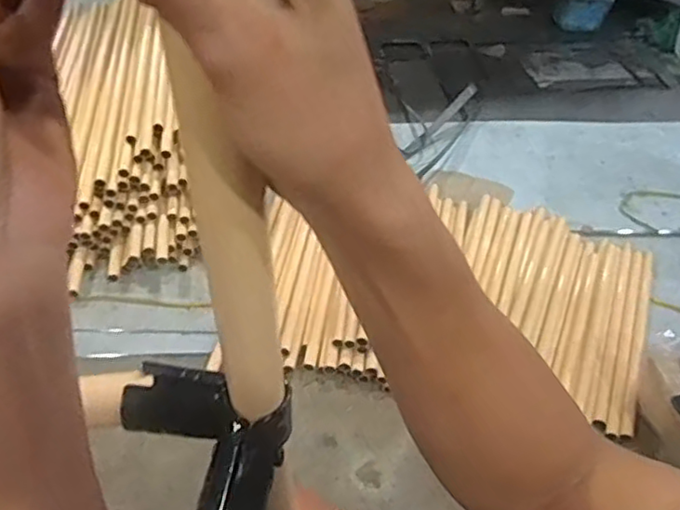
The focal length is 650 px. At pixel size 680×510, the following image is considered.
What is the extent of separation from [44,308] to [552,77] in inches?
97.18

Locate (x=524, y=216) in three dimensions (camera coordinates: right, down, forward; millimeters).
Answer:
(486, -102, 1689)

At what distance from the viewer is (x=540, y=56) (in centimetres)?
240.1

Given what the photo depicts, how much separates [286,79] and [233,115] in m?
0.022

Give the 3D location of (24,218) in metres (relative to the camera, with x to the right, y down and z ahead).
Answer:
(-0.099, -0.011, 0.209)

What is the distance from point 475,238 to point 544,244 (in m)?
0.176

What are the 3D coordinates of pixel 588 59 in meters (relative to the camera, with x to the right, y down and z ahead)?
(0.945, -0.744, 2.450)

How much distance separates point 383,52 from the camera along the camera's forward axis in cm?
232.9

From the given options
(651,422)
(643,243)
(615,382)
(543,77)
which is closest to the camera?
(651,422)

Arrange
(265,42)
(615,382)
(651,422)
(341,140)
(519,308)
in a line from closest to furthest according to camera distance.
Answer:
(265,42), (341,140), (651,422), (615,382), (519,308)

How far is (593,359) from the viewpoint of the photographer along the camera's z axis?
1.411 metres

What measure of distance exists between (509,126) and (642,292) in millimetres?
693

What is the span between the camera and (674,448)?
3.722ft

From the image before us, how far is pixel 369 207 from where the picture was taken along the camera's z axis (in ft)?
0.717

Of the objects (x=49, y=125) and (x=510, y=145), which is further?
(x=510, y=145)

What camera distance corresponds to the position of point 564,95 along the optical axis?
7.950 ft

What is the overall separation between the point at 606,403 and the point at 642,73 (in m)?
1.571

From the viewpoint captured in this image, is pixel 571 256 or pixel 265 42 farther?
pixel 571 256

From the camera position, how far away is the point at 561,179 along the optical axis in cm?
187.3

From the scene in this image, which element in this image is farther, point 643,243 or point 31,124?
point 643,243

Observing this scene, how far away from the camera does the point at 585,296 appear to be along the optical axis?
1.536 meters

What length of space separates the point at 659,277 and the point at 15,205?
1.697 metres

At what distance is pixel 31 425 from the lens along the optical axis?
0.217 m
